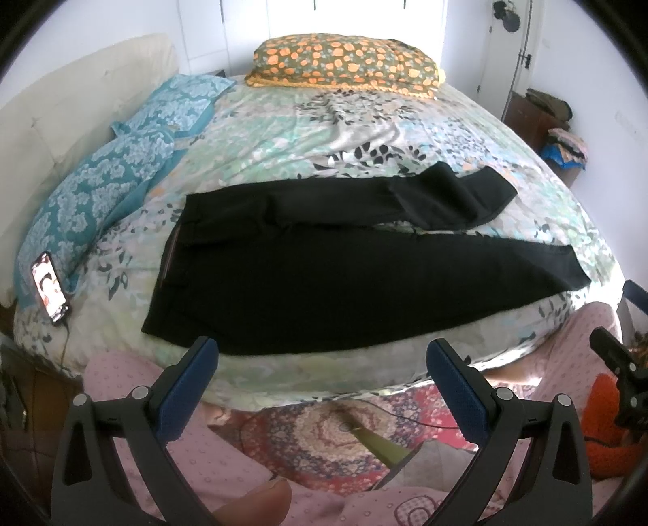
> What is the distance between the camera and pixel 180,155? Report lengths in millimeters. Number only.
665
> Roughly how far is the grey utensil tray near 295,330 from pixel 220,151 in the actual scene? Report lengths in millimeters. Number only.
Not in this picture.
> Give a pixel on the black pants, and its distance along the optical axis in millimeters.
324,283, 371mm
